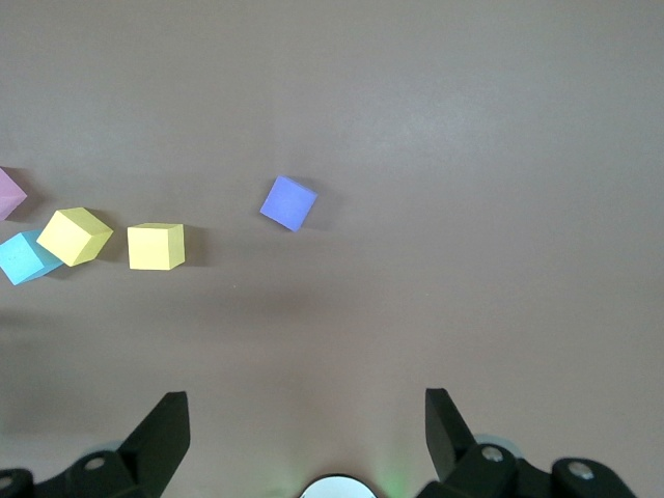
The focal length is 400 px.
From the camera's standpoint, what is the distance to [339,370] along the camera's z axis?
0.677 meters

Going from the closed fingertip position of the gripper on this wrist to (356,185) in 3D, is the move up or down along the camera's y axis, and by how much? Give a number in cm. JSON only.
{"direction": "up", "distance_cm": 16.0}

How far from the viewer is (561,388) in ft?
2.188

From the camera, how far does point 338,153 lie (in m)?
0.608

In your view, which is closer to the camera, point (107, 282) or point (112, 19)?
point (112, 19)

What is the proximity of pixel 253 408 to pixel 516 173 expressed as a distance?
1.896 feet

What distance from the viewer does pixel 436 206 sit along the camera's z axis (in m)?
0.618

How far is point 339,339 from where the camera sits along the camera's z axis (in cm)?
66.6

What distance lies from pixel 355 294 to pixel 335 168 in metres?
0.201

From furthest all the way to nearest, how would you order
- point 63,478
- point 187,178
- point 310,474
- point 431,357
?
point 310,474
point 431,357
point 187,178
point 63,478

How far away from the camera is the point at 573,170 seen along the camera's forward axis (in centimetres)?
59.9

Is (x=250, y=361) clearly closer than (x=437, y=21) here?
No

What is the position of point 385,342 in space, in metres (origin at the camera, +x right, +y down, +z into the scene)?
(0.084, 0.152, 0.664)

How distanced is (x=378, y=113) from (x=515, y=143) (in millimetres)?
209

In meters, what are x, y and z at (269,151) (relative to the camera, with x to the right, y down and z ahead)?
(-0.100, -0.151, 0.612)

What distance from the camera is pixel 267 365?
0.680 meters

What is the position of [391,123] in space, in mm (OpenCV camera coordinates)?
(85, -189, 597)

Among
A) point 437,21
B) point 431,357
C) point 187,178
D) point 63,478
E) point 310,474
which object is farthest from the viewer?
point 310,474

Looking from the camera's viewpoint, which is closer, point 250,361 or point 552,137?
point 552,137

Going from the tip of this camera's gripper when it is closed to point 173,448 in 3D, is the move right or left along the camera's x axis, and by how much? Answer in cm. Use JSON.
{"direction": "left", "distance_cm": 4.4}

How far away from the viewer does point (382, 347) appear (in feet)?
2.184

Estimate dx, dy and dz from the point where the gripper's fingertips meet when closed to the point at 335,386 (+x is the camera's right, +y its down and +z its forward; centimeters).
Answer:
(1.3, 17.1, 51.9)

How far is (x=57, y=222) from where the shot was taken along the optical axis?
1.904 feet

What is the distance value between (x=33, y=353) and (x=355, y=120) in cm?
67.4

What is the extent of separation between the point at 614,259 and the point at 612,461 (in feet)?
1.178

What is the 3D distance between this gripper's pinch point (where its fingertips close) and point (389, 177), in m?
0.489

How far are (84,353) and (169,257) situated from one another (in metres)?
0.270
